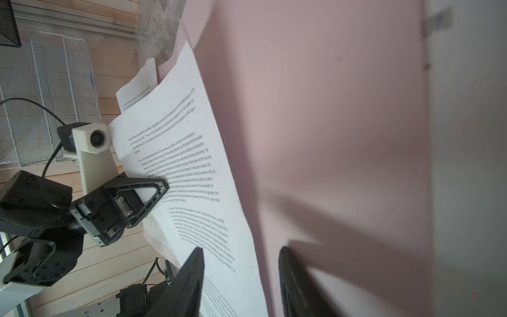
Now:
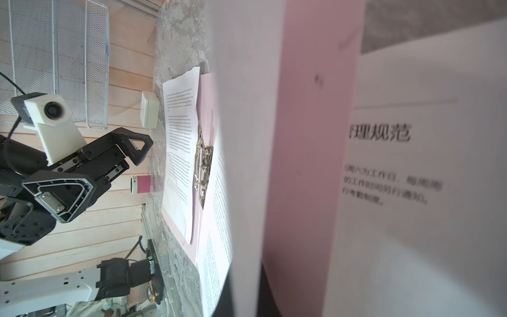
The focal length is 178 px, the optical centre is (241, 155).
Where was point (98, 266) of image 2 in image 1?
[117, 296]
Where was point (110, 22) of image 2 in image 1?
[94, 56]
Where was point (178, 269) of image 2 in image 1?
hidden
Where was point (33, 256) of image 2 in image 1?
[61, 296]
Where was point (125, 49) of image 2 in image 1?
[112, 77]
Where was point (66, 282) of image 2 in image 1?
[86, 316]
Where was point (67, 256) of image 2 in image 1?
[94, 290]
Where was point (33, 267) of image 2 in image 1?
[63, 306]
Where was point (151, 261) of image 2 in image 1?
[169, 282]
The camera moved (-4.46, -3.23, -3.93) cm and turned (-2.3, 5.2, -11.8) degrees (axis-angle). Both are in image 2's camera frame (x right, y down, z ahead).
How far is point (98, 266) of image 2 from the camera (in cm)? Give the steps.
Match in image 1: (117, 296)
Lens distortion: small, but non-square pixels can throw off triangulation
Depth by eye ≈ 48.0 cm
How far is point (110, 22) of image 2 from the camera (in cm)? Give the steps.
Match in image 1: (94, 56)
Lens distortion: small, but non-square pixels can throw off triangulation
Depth by eye ≈ 59.3 cm
